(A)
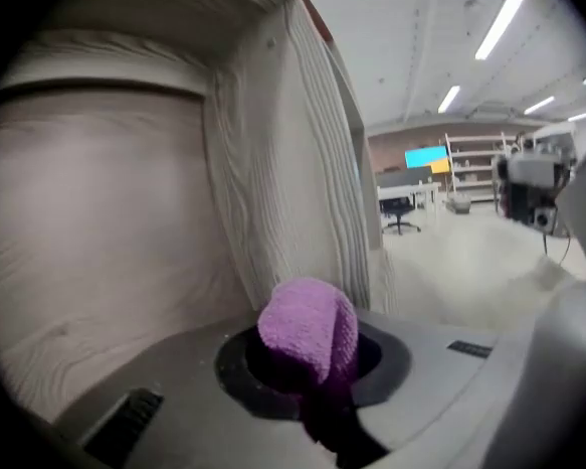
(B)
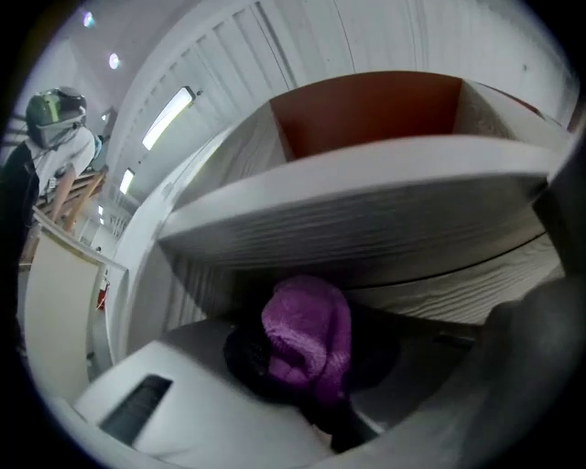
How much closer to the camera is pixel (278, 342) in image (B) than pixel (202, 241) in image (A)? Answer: 0.064 m
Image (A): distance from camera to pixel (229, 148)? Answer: 0.120 m
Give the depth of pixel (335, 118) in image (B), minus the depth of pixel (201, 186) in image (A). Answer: 0.029 m
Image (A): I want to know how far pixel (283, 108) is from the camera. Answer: 0.084 m
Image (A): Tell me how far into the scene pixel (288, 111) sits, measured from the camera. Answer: 0.084 m
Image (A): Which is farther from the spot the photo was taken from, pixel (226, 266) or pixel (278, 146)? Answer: pixel (226, 266)
